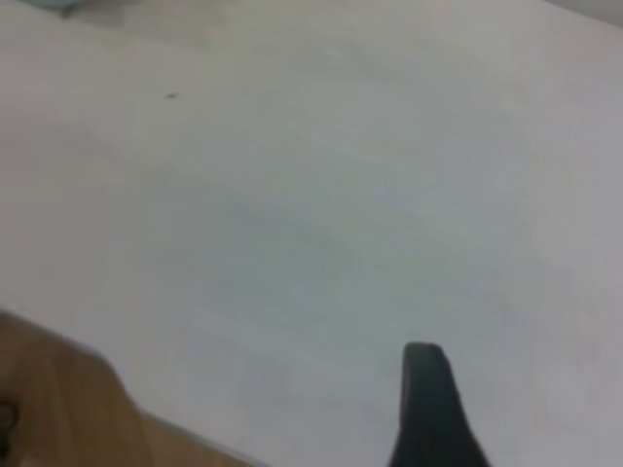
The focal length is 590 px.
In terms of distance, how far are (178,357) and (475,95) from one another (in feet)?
1.278

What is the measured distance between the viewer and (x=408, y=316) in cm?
46.9

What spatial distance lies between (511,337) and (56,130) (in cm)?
42.0

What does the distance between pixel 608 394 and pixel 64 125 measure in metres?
0.498

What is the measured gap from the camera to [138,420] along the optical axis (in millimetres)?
410

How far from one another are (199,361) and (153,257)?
0.311 ft

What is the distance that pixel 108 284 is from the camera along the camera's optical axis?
455mm

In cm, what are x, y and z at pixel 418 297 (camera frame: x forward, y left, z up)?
(47.8, -9.0, -4.7)

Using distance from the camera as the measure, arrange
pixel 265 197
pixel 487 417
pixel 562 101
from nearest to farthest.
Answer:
1. pixel 487 417
2. pixel 265 197
3. pixel 562 101

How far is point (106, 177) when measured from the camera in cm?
50.4

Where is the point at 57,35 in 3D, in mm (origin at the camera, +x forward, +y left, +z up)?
(581, 241, 198)

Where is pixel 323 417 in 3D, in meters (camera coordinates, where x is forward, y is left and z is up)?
(0.421, -0.012, -0.127)

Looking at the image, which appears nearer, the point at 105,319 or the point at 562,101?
the point at 105,319

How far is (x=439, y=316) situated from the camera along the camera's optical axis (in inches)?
18.56

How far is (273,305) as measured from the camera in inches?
18.13

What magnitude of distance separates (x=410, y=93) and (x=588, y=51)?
0.733ft

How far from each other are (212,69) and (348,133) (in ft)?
0.486

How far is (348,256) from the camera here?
1.609ft

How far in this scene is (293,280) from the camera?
47.4cm

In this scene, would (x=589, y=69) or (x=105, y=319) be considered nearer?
(x=105, y=319)

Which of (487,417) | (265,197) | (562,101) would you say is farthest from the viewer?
(562,101)

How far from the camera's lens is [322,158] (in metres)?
0.541

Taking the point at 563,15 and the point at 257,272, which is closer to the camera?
the point at 257,272
